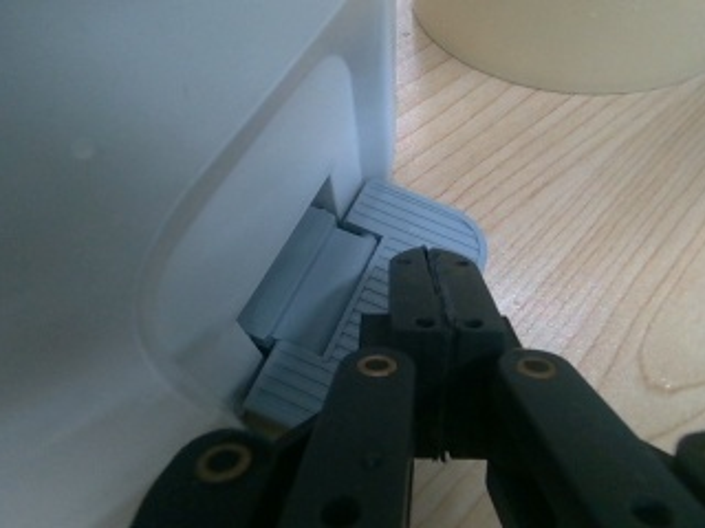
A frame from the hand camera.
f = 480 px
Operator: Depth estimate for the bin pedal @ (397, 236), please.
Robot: 0.127 m
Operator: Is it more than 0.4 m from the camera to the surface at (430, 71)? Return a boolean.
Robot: false
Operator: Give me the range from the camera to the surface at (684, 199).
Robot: 0.136 m
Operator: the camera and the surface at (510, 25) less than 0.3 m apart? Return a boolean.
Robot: true
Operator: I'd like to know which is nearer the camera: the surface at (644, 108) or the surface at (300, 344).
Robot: the surface at (300, 344)
